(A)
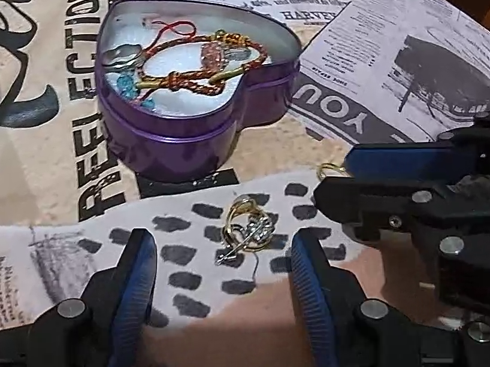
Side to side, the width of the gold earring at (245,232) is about 19 millimeters.
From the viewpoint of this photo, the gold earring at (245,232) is 135 millimeters away.
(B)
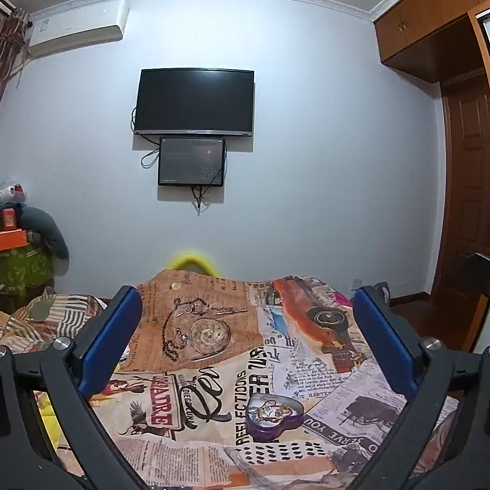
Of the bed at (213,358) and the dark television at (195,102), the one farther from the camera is the dark television.
